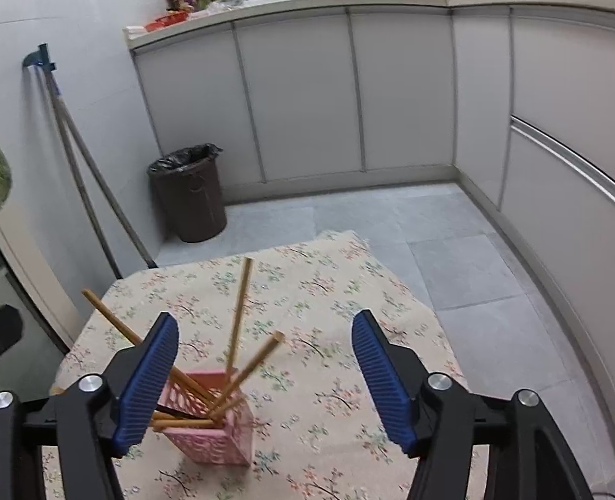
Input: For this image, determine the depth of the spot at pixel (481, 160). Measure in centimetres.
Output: 102.2
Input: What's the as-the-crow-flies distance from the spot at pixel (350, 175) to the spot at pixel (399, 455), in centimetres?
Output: 112.8
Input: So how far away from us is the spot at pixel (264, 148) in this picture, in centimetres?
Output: 121.0
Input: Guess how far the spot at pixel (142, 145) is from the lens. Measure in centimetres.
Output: 104.4
